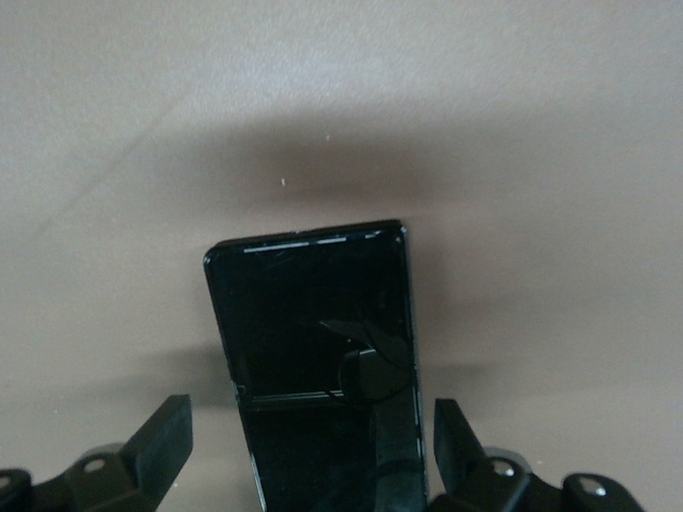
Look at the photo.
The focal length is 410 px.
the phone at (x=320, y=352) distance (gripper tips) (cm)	2.8
